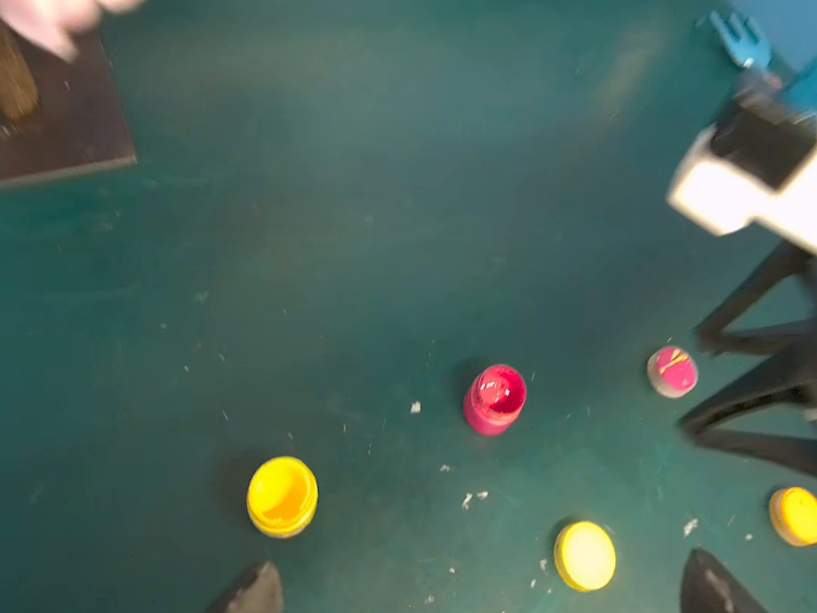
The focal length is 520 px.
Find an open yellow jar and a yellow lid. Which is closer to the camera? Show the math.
Open yellow jar: pixel (280, 497), depth ≈ 25.4 cm
Yellow lid: pixel (583, 555), depth ≈ 29.0 cm
Comparison: 25.4 < 29.0
Closer to the camera: open yellow jar
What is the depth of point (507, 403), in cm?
31.3
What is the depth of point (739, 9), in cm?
71.8
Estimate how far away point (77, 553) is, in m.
0.238
